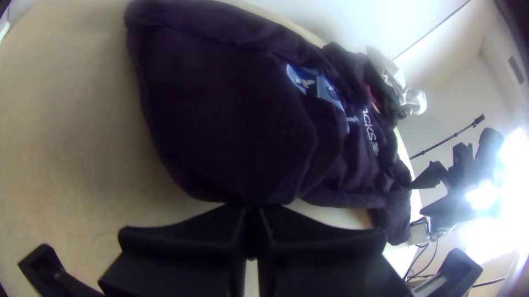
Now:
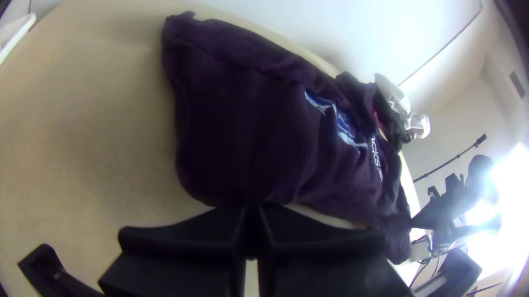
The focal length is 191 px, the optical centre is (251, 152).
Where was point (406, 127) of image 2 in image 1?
[402, 102]
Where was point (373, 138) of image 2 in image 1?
[365, 111]
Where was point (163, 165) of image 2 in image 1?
[120, 156]
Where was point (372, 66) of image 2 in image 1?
[364, 40]
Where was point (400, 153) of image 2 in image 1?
[395, 129]
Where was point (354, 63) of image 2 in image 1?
[344, 36]
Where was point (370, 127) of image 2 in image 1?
[362, 98]
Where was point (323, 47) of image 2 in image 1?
[310, 20]
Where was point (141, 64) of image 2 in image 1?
[104, 51]
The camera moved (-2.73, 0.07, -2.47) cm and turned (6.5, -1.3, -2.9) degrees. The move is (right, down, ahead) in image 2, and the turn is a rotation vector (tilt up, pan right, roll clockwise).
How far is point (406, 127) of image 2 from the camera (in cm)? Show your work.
Same point in image 1: (402, 102)
Lens distortion: too large to triangulate
Estimated depth ≈ 55.1 cm
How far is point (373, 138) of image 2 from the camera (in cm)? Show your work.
Same point in image 1: (365, 111)
Lens distortion: too large to triangulate
Estimated depth ≈ 40.4 cm
